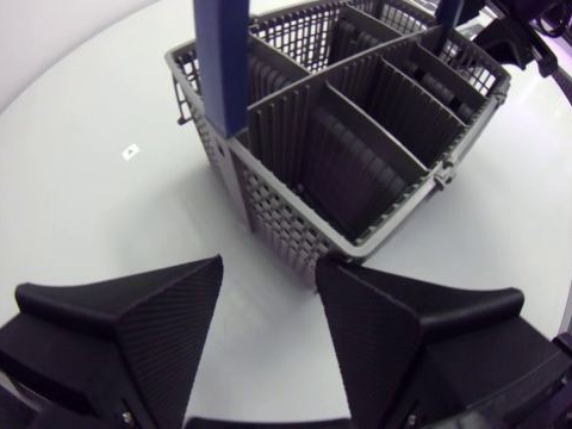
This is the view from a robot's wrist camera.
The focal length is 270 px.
Looking at the surface at column 384, row 82 and the surface at column 110, row 110, what sits nearer the lens is the surface at column 384, row 82.
The distance between the lens and the surface at column 48, row 147 is 237 millimeters.
The basket at column 341, row 131 and the surface at column 271, row 58 are 68 millimeters apart.
The distance between the lens and the basket at column 341, row 131 is 154 millimeters.
The surface at column 165, row 22 appears at a camera distance of 348 millimeters.
The surface at column 384, row 82 and the surface at column 48, row 147 are 382 millimeters apart.
